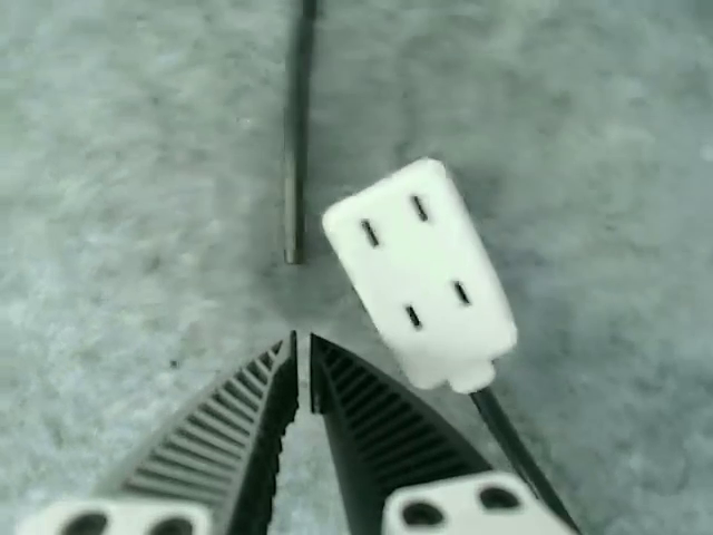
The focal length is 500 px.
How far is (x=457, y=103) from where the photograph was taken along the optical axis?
125 millimetres

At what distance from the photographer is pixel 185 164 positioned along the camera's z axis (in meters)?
0.13

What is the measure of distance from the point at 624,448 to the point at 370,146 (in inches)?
4.25

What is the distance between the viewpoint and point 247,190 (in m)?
0.13

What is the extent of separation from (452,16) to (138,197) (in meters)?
0.09

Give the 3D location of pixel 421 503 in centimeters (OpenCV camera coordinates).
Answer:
(1.0, 3.3, 7.1)

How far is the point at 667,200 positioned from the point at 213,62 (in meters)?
0.12

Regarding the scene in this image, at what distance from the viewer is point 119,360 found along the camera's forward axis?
14.1 cm

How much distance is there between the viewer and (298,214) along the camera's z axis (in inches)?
5.06

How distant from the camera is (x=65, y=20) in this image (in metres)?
0.13

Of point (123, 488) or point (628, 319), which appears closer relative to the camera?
point (123, 488)

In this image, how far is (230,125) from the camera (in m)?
0.13

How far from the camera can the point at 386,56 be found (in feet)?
0.41

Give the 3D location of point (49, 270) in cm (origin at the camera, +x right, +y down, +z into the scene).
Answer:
(-8.3, 0.0, 13.8)

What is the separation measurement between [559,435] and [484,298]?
0.182ft

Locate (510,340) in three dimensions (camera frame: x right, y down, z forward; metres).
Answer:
(0.036, 0.016, 0.115)

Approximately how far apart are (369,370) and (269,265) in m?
0.04

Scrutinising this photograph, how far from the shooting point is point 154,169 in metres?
0.13

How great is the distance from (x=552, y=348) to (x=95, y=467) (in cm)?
13.4
